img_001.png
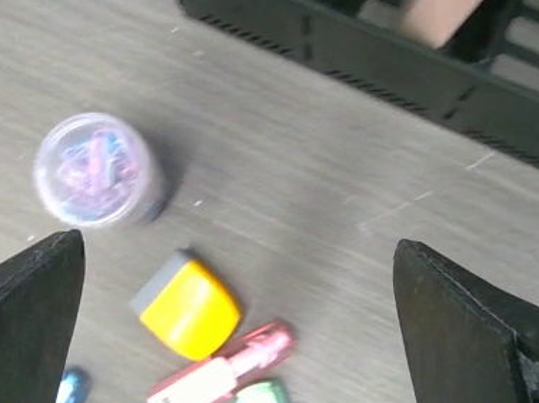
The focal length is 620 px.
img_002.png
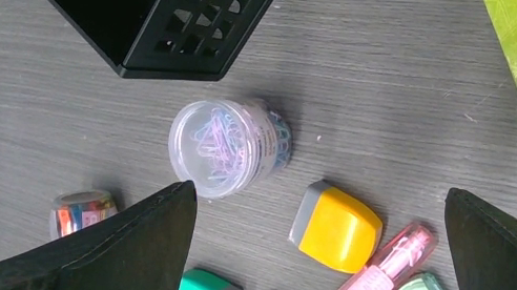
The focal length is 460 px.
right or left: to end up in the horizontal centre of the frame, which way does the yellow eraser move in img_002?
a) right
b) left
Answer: b
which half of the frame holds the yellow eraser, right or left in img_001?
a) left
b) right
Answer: a
